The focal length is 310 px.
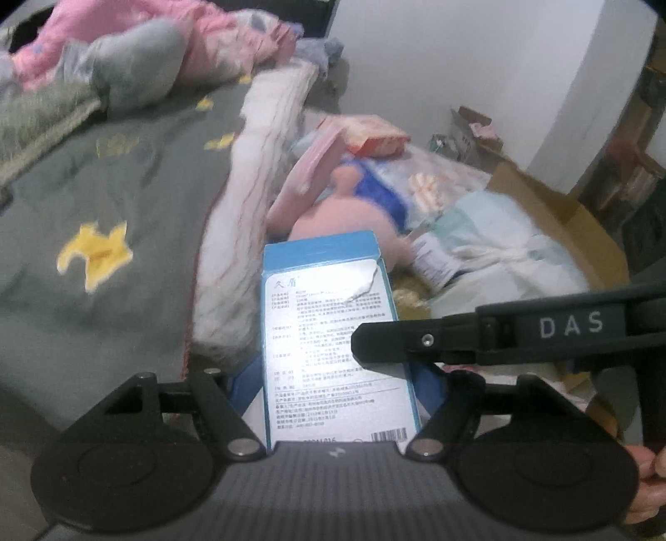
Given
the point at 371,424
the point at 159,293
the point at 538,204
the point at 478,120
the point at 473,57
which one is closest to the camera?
the point at 371,424

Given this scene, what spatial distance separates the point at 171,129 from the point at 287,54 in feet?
2.756

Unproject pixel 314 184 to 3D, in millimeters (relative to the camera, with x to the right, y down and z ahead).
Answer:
(-18, -81, 240)

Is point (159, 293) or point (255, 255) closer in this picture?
point (159, 293)

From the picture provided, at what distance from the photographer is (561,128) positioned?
4.069ft

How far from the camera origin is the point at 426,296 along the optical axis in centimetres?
30.3

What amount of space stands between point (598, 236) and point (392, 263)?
0.551m

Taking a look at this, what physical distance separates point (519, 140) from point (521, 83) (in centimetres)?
44.7

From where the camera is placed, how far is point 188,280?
189 millimetres

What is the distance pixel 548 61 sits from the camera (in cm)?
117.4

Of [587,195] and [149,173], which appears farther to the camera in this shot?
[587,195]

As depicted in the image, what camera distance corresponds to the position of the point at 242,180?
0.287 m

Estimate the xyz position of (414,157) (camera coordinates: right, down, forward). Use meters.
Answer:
(0.172, -0.288, 0.645)

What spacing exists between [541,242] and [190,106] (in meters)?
0.604

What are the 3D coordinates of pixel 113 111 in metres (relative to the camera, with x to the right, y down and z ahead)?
(-0.413, -0.319, 0.390)

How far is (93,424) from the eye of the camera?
0.178ft

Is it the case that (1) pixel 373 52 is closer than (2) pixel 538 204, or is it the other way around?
(2) pixel 538 204

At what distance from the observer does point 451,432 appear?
0.066 meters

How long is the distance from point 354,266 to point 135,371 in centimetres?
14.7

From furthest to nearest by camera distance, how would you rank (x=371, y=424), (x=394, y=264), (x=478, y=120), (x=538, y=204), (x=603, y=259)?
(x=478, y=120), (x=603, y=259), (x=538, y=204), (x=394, y=264), (x=371, y=424)

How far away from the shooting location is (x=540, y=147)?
135.4 centimetres

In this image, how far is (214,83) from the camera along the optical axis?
0.570m

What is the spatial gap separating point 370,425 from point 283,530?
8.1 cm
